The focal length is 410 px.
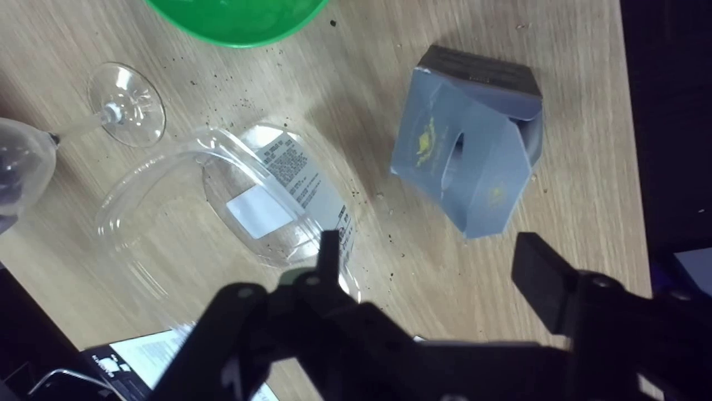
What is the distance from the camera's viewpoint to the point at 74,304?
1.878 feet

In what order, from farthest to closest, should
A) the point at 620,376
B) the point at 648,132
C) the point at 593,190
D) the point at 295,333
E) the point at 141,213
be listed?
1. the point at 648,132
2. the point at 141,213
3. the point at 593,190
4. the point at 295,333
5. the point at 620,376

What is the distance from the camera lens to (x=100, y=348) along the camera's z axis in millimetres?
613

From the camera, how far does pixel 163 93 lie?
14.32 inches

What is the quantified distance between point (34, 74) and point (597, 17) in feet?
1.567

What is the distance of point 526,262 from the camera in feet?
0.504

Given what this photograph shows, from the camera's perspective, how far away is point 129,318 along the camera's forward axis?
0.558 meters

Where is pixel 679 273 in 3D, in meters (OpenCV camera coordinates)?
(0.804, 0.177, 1.017)

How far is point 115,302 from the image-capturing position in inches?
21.51

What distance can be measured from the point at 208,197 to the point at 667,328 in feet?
1.260

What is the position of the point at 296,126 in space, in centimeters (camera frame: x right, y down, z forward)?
(-5.1, -6.5, 34.9)

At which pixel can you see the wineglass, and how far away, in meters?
(24, 162), 0.266 meters

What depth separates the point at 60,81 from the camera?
1.262ft

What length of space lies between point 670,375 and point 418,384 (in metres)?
0.088

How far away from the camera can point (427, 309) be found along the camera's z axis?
1.372 feet

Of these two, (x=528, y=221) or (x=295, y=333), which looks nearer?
(x=295, y=333)

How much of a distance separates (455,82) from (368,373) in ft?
0.607

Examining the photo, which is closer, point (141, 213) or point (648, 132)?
point (141, 213)

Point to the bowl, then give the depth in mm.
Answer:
(239, 25), 265 mm
